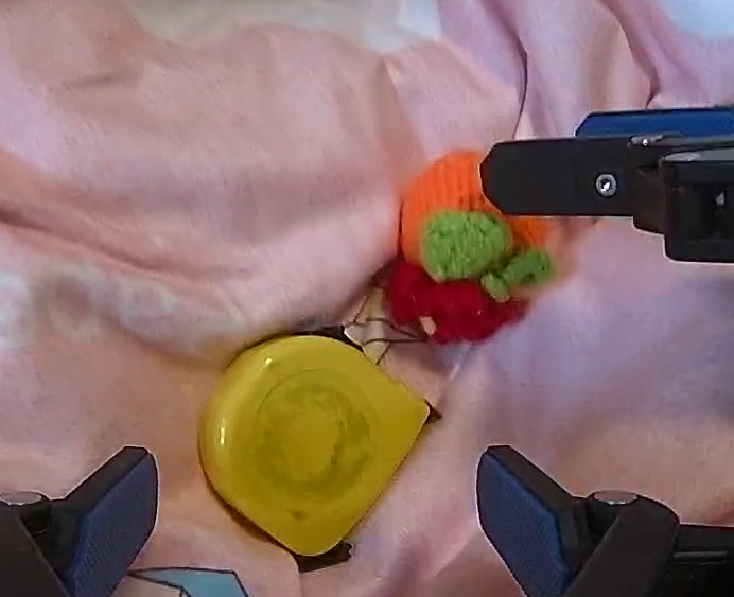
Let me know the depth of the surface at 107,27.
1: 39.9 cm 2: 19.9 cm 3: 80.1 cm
2
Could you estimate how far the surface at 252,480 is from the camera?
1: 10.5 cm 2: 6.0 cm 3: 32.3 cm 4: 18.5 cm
4
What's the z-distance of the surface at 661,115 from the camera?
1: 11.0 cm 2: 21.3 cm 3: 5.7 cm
2
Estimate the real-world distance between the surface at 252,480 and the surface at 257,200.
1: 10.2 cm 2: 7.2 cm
2
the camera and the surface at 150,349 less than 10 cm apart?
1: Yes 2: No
2
